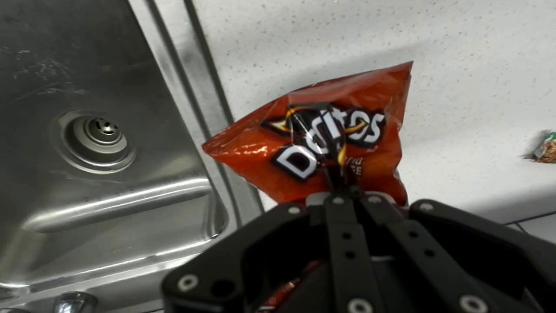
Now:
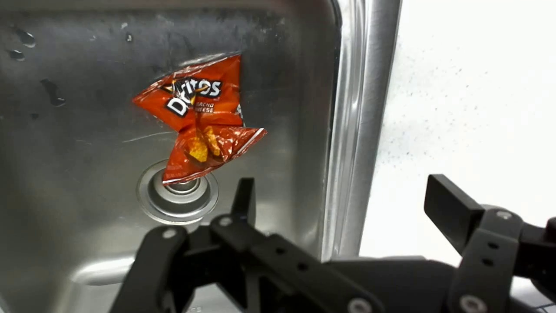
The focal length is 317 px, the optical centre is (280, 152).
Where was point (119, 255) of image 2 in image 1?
[64, 206]
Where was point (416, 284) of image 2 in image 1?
on the gripper
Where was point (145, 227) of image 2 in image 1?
[78, 179]
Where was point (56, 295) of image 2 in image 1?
[8, 244]
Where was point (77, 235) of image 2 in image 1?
[19, 191]
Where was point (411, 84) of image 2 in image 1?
out of view
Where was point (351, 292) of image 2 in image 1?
on the gripper
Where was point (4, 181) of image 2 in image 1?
out of view
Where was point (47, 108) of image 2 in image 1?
out of view
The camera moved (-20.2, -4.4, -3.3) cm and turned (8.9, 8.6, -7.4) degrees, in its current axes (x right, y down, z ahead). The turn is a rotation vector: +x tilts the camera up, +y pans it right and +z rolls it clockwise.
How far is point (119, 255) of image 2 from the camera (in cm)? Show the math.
Same point in image 1: (64, 206)
Lens distortion: small
Corrected for the turn = (64, 206) rotated by (-8.9, -8.6, 7.4) degrees = (-34, 232)
Parallax in x = -34 - 119 = -153 px
Pixels from centre = -34 - 280 = -314 px
Depth = (focal length * move right - pixels from centre * move ahead) / parallax = (317 * (-20.2) - (-314) * (-3.3)) / (-153) = (-6403.4 - 1036.2) / (-153) = -7439.6 / (-153) = 48.6 cm
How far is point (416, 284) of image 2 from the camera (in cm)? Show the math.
Same point in image 1: it moves with the camera, so can't triangulate
Depth ≈ 8.3 cm
